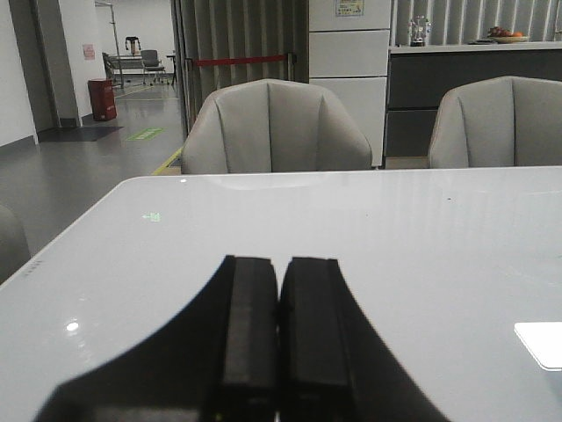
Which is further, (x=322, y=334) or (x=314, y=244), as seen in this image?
(x=314, y=244)

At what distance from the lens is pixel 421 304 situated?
1.482ft

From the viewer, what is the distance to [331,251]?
57.2cm

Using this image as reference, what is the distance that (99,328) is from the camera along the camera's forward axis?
0.436 m

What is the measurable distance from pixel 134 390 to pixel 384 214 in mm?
643

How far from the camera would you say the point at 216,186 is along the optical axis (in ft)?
2.753

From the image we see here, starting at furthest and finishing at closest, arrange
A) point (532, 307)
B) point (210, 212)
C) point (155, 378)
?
point (210, 212) > point (532, 307) > point (155, 378)

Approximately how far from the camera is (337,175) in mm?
881

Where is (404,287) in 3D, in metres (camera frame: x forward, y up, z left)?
(0.482, -0.107, -0.137)

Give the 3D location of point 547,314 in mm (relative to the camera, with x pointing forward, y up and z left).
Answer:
(427, -121, -261)

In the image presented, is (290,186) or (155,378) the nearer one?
(155,378)

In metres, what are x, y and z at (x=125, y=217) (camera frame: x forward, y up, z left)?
(0.709, -0.043, 0.257)

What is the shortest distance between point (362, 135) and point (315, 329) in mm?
1041

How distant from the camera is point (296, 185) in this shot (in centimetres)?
83.3

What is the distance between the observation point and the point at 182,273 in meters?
0.531

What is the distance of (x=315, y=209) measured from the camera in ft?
2.328

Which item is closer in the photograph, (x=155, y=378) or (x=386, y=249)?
(x=155, y=378)

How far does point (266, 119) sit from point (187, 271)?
0.700 meters

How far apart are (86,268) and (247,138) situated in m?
0.656

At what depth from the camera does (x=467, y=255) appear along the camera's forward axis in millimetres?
547

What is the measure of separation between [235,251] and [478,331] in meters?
0.305

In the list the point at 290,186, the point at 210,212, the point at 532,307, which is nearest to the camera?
the point at 532,307

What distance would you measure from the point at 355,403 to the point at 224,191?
759 mm
